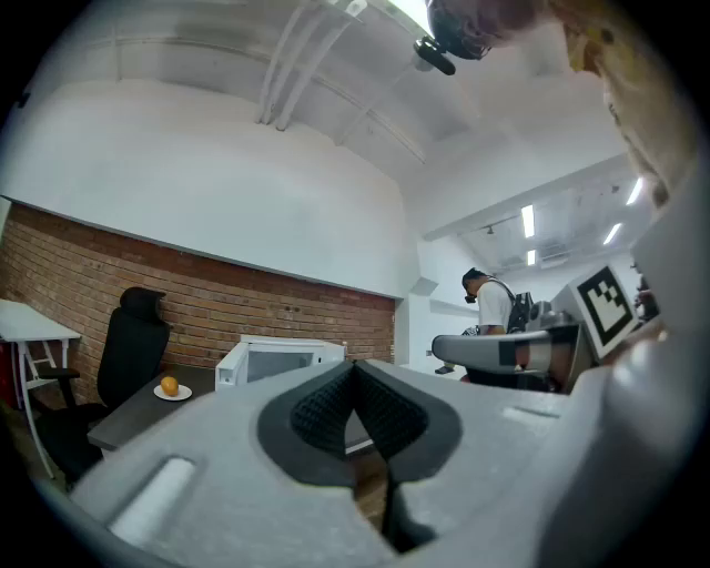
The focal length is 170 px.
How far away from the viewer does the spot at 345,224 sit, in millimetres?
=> ~1439 millimetres.
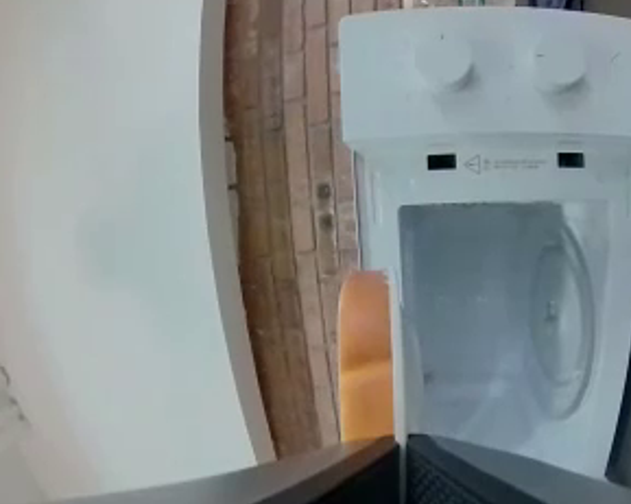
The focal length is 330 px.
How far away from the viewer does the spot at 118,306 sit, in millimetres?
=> ~881 millimetres.
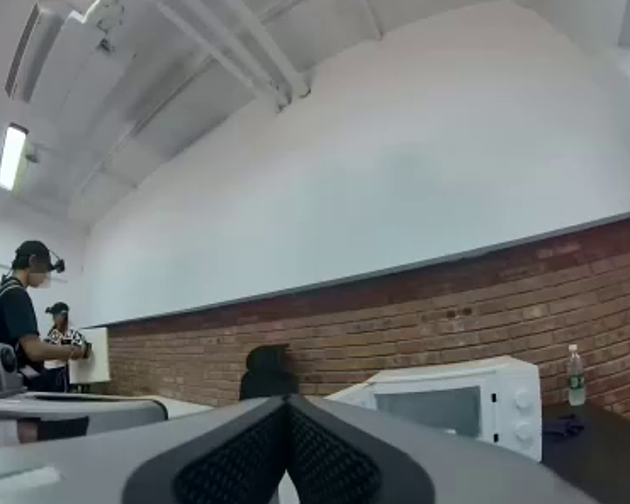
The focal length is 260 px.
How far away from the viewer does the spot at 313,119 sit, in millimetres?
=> ~1572 millimetres.
